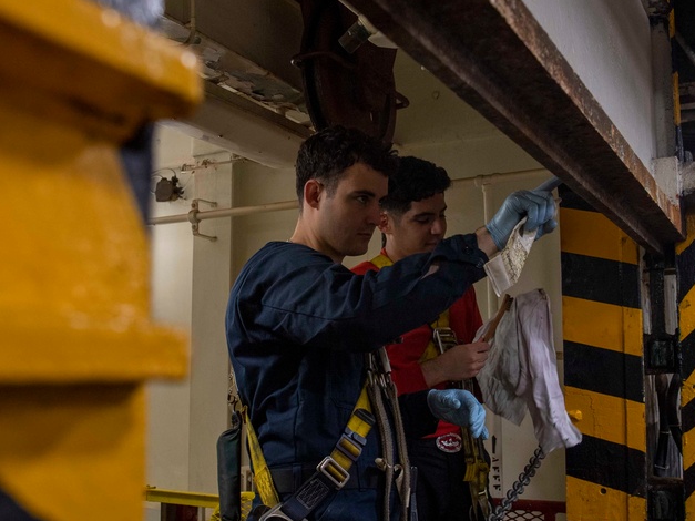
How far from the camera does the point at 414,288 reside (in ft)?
4.91

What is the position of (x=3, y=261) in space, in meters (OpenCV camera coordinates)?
(-0.19, 0.00, 0.37)

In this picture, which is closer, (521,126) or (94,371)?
(94,371)

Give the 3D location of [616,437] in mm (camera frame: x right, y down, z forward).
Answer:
(1017, 668, 2540)

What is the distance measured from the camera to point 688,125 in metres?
3.43

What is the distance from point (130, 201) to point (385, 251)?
7.27 ft

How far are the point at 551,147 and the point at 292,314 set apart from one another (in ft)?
2.29

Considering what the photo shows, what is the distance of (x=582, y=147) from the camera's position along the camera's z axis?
1620 millimetres

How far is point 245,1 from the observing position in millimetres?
3141

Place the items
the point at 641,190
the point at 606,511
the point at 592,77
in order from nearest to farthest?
the point at 592,77 < the point at 641,190 < the point at 606,511

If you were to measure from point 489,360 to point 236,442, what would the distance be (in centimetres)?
109

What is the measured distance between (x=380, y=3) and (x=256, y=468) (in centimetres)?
120

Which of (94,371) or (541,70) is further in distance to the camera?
(541,70)

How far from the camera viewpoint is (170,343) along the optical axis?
0.43 meters

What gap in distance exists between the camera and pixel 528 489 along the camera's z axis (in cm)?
343

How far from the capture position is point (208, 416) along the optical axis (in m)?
4.33

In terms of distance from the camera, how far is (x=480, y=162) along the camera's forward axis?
378 centimetres

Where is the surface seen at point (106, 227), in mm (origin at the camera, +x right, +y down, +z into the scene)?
(-149, -20, 426)

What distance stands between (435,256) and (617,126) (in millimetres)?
685

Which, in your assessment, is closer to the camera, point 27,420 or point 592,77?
point 27,420

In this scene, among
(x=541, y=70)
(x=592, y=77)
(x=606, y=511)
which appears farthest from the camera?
(x=606, y=511)

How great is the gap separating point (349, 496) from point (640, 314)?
1.46 metres

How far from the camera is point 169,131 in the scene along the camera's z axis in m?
4.68
